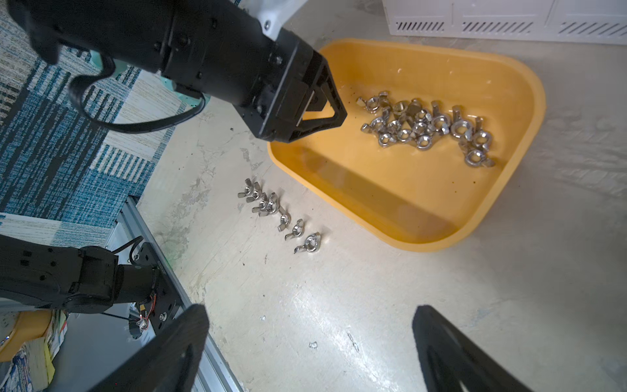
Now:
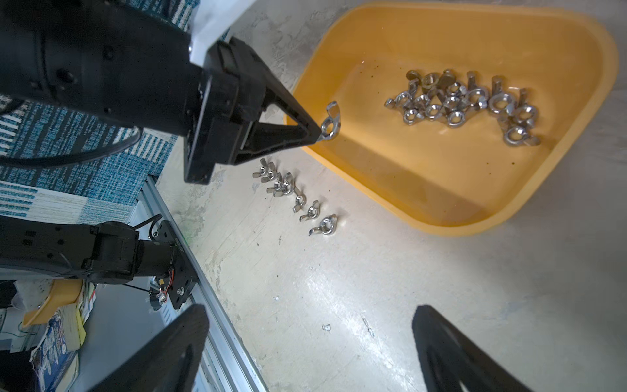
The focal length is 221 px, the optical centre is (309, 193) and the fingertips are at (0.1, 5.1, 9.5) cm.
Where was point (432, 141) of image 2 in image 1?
[405, 163]
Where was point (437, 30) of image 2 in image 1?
[404, 65]
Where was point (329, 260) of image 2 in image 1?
[314, 277]
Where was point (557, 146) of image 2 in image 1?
[506, 167]
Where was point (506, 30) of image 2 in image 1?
[460, 69]
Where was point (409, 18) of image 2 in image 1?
[379, 54]
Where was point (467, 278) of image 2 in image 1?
[441, 289]
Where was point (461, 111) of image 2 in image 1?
[428, 135]
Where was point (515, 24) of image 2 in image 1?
[467, 64]
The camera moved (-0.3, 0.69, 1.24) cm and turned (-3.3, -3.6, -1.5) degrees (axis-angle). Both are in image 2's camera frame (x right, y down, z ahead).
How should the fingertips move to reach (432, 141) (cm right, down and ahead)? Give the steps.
In image 1: (405, 163)
Lens distortion: small, but non-square pixels can throw off triangulation
Estimated depth ≈ 23.5 cm
Right of the camera ≈ 13.1 cm
Down from the camera ≈ -5.1 cm
From the fingertips = (right, down, depth) − fingertips = (13.1, -5.1, 23.5) − (0.1, 5.1, 9.5) = (13.0, -10.2, 14.0) cm
Is that point where the fingertips would close? no
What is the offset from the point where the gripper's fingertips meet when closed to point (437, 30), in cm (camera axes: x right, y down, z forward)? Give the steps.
In image 1: (404, 65)
Lens distortion: small
With the camera's turn undone = (404, 65) rotated by (3.3, 3.6, 1.5) degrees = (429, 46)
Parallax in y = 46 − 30 = 16 px
Pixels from centre = 46 − 193 = -147 px
Depth = (focal length × move down − pixels from centre × move ahead) ÷ parallax = (221 × 0.69 − (-147) × 1.24) ÷ 16 = (152.49 − (-182.28)) ÷ 16 = 334.77 ÷ 16 = 20.9 cm
Right of the camera ≈ 12.2 cm
Down from the camera ≈ -14.4 cm
From the fingertips = (right, down, depth) − fingertips = (12.2, -14.4, 20.9) − (0.1, 5.1, 9.5) = (12.1, -19.5, 11.4) cm
Is that point where the fingertips would close? no
